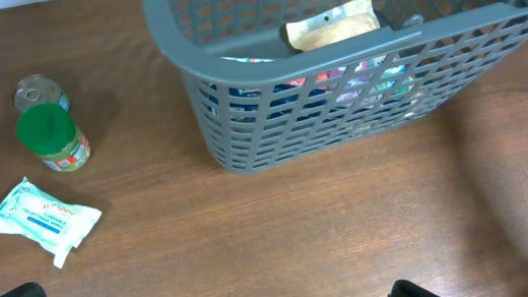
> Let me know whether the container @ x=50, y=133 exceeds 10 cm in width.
No
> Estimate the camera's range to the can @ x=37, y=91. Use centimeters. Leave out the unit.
49.4
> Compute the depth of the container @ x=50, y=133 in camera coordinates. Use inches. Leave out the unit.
16.3
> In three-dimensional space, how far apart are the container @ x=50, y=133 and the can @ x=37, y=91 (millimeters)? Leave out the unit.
127
